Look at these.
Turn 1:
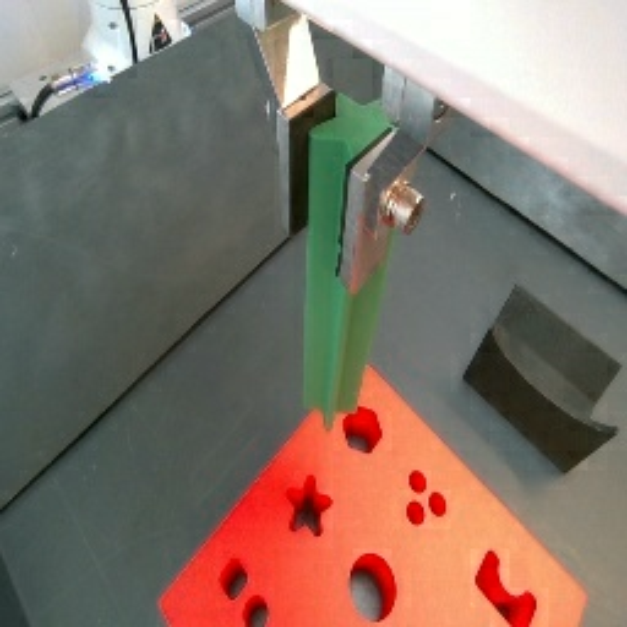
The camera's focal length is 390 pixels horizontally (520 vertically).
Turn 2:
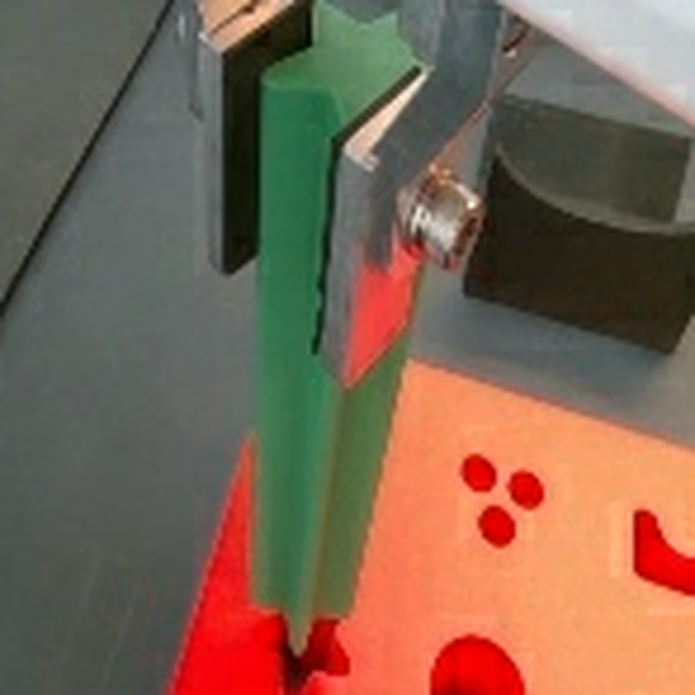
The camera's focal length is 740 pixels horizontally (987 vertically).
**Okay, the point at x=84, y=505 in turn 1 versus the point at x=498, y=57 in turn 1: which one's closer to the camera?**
The point at x=498, y=57 in turn 1.

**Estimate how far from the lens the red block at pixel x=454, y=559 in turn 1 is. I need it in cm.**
About 29.9 centimeters.

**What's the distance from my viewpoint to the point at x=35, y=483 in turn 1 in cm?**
About 36.1 centimeters.

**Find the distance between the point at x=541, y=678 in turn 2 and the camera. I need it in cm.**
About 27.8 centimeters.

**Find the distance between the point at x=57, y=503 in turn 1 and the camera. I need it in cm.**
About 35.4 centimeters.

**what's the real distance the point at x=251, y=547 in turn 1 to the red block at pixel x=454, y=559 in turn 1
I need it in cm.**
About 16.0 centimeters.

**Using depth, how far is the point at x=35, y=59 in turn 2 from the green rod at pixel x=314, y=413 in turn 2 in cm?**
About 37.3 centimeters.

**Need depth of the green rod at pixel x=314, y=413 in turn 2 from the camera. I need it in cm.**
About 16.8 centimeters.

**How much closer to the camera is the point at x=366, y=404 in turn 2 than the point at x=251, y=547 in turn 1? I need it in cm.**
12.7 centimeters.

